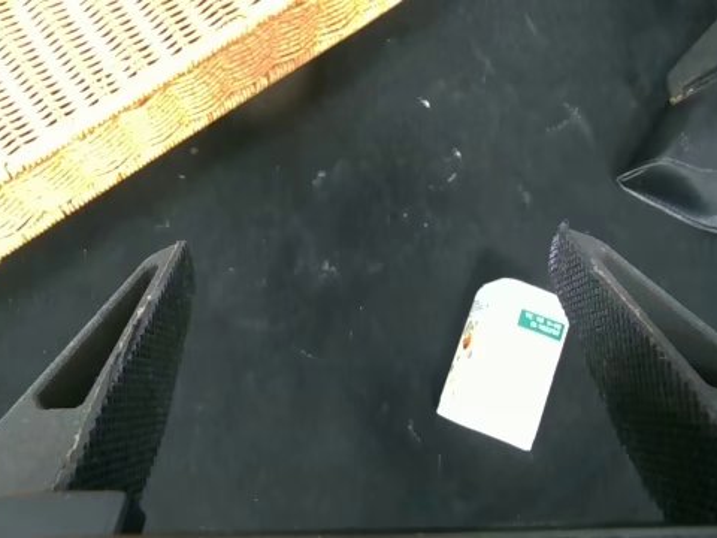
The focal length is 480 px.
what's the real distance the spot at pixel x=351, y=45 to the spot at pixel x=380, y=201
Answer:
10.4 cm.
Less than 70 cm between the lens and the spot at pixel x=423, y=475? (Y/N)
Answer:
Y.
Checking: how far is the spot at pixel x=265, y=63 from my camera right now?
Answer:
27.4 cm.
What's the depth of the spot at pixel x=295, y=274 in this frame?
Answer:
28.2 cm.
